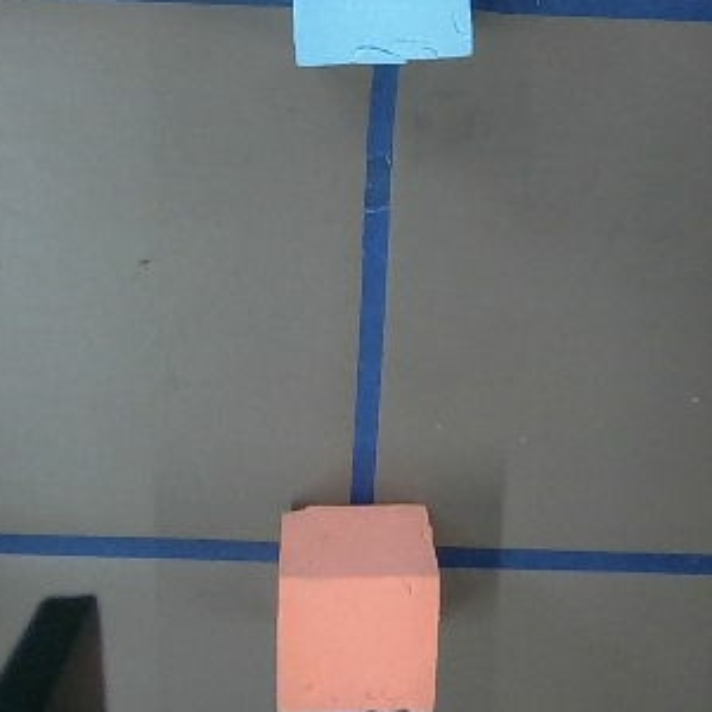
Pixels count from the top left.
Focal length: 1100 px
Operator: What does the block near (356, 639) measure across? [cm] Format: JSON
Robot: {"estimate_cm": 6.0}
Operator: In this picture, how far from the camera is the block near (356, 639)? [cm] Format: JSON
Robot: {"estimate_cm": 41.8}
